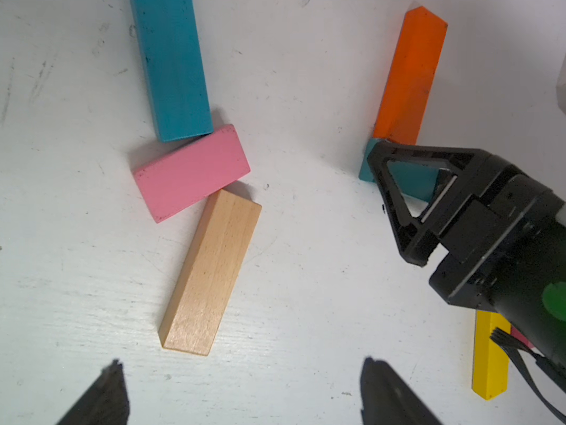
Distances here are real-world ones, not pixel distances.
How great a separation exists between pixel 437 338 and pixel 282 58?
26.1 cm

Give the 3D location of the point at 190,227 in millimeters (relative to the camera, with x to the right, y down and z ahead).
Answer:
(-55, 8, 205)

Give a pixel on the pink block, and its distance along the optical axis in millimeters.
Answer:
(190, 174), 185 millimeters

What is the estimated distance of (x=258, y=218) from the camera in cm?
20.9

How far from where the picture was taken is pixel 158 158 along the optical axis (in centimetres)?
18.8

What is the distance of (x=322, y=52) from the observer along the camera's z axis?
0.22 m

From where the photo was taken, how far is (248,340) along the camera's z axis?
0.24 m

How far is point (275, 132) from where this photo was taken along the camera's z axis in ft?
0.72

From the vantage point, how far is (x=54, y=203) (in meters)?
0.17

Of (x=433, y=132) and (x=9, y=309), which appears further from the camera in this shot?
(x=433, y=132)

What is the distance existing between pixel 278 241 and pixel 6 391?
6.45 inches

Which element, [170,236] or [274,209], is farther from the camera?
[274,209]

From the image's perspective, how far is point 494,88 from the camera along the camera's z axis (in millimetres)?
307

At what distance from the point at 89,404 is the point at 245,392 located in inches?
7.23

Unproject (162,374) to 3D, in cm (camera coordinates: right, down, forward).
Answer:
(-7.3, 9.0, 21.5)

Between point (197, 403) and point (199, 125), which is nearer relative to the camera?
point (199, 125)

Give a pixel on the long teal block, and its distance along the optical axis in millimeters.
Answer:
(166, 41), 166 millimeters

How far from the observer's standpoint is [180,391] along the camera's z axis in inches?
8.77

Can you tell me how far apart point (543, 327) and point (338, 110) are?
150 mm

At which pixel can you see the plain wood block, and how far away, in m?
[209,273], 0.202 m
